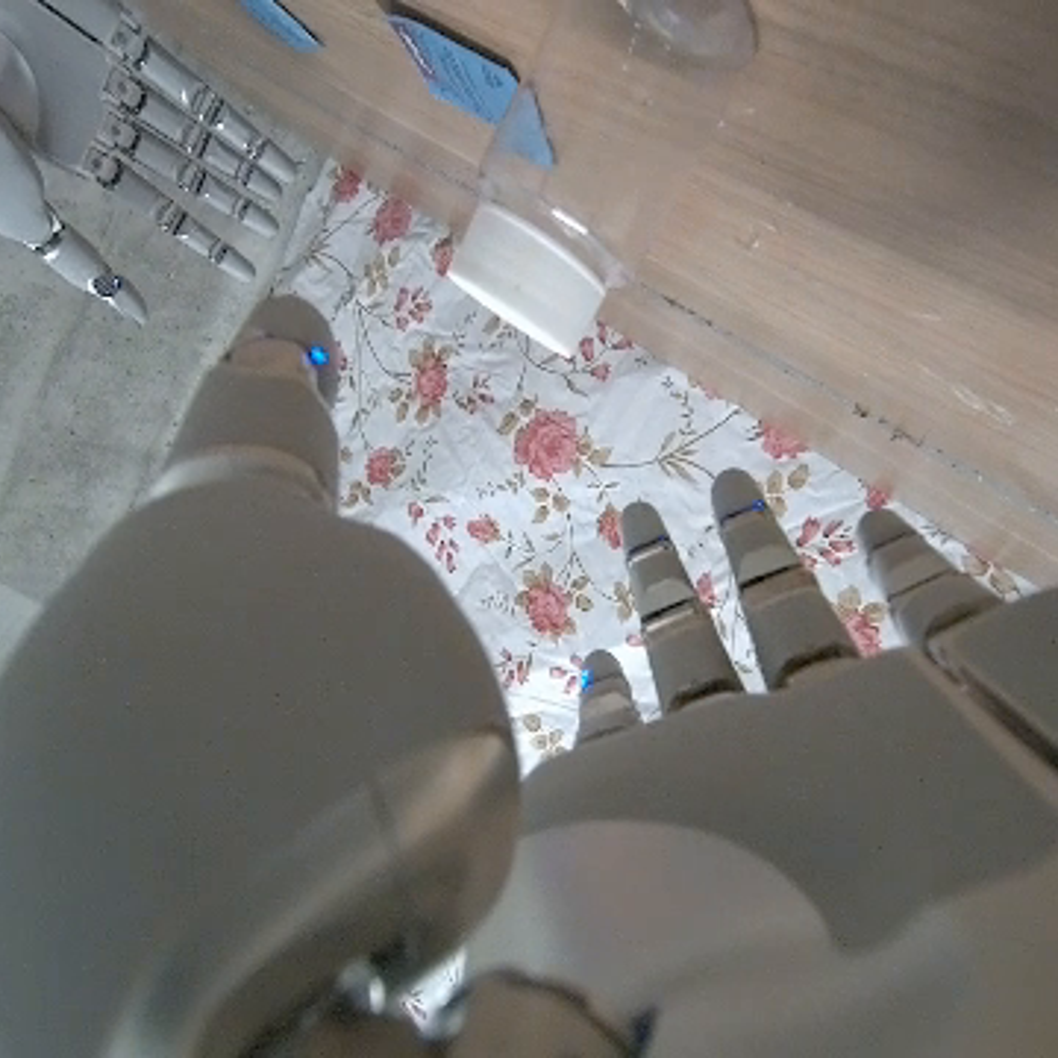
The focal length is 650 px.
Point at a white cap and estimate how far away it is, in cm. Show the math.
Position in the image: (512, 268)
Opposite edges: (464, 237), (593, 319)
Size in pixels = sqrt((593 - 464)^2 + (319 - 237)^2) = 153 px
Physical size ≈ 3.5 cm
Distance = focal length * physical size / size in pixels = 650 * 3.5 / 153 = 14.9 cm
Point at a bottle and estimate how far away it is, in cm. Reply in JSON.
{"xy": [618, 104], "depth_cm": 14.9}
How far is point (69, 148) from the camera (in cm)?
35.1
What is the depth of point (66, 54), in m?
0.330
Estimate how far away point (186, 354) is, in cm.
98.8
